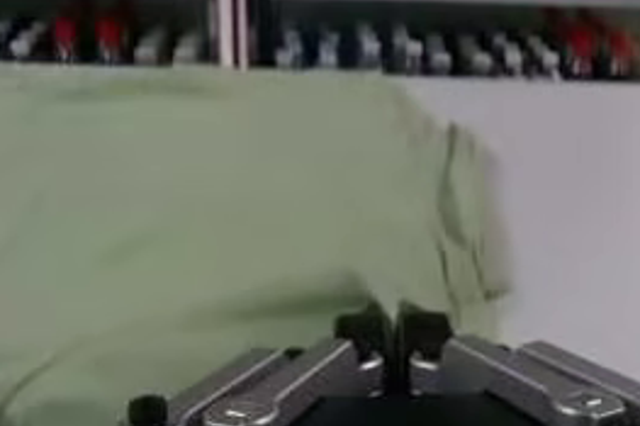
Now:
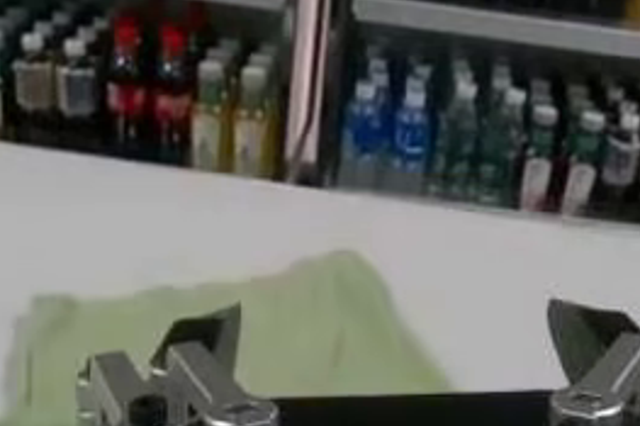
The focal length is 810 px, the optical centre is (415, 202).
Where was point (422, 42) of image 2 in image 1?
[328, 14]
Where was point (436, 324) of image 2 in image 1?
[355, 126]
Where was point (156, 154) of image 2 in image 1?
hidden
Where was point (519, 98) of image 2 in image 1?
[417, 49]
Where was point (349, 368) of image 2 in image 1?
[302, 148]
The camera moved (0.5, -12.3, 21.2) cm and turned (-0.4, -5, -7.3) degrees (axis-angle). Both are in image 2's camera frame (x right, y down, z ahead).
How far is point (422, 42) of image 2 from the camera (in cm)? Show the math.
Same point in image 1: (328, 14)
Lens distortion: small
Without the rotation = (328, 14) rotated by (0.4, 5, 7.3) degrees = (424, 4)
Disparity in y = 4 - 42 = -38 px
Pixels from centre = 4 - 202 = -198 px
Depth = (focal length * move down - pixels from centre * move ahead) / disparity = (810 * (-12.3) - (-198) * 21.2) / (-38) = (-9963 - (-4197.6)) / (-38) = -5765.4 / (-38) = 151.7 cm
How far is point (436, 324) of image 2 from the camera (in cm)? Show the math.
Same point in image 1: (355, 126)
Lens distortion: small
Without the rotation = (355, 126) rotated by (0.4, 5, 7.3) degrees = (436, 118)
Disparity in y = 118 - 324 = -206 px
Pixels from centre = 118 - 202 = -84 px
Depth = (focal length * move down - pixels from centre * move ahead) / disparity = (810 * (-12.3) - (-84) * 21.2) / (-206) = (-9963 - (-1780.8)) / (-206) = -8182.2 / (-206) = 39.7 cm
